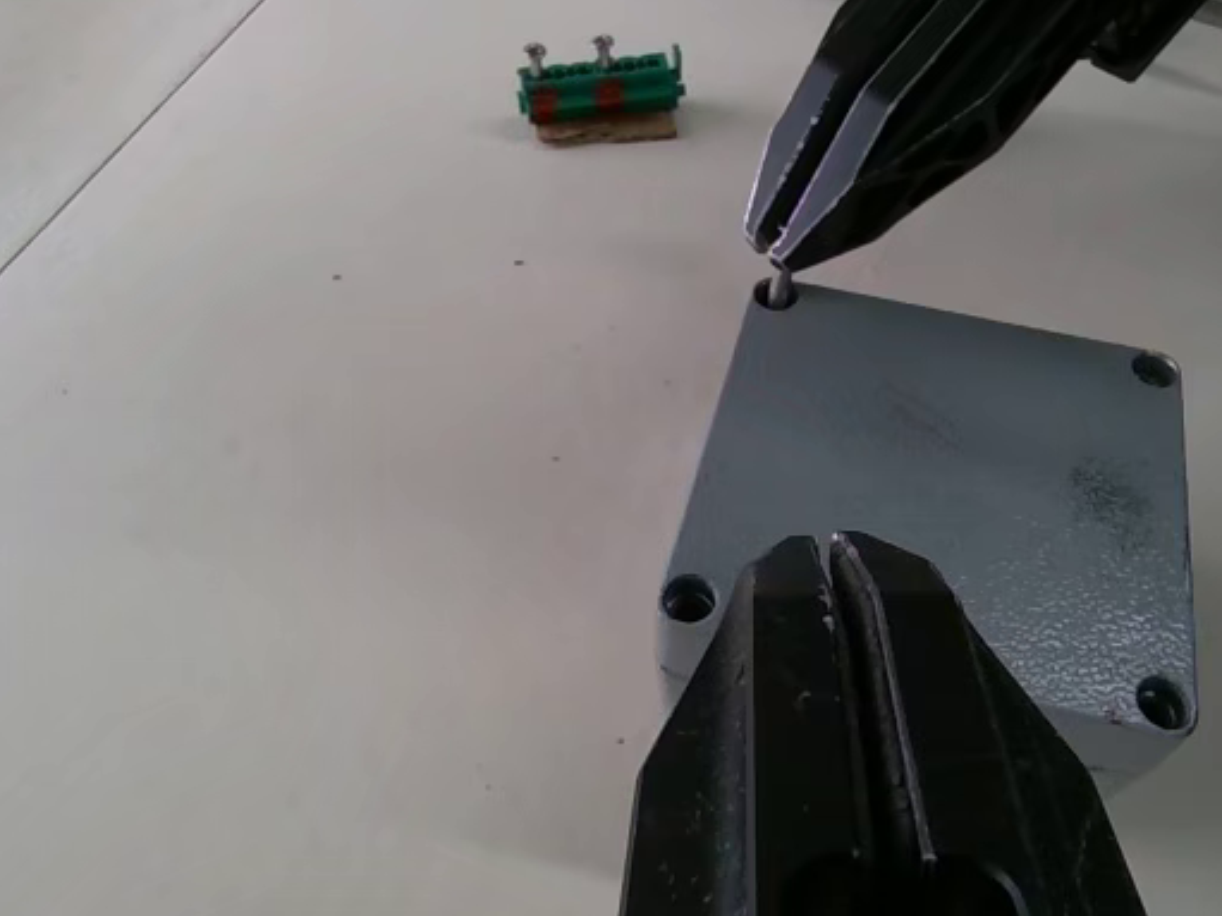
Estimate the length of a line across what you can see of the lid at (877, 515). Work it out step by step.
True size: about 7.4 cm
Opposite edges: (694, 479), (1191, 579)
Apparent size = sqrt((1191 - 694)^2 + (579 - 479)^2) = 507 px
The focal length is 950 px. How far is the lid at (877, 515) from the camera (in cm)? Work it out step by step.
Depth = focal length * true size / apparent size = 950 * 7.4 / 507 = 13.9 cm
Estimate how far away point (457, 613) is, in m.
0.192
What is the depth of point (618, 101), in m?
0.275
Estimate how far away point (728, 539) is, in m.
0.135
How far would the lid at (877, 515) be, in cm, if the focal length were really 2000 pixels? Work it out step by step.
Depth = focal length * true size / apparent size = 2000 * 7.4 / 507 = 29.2 cm
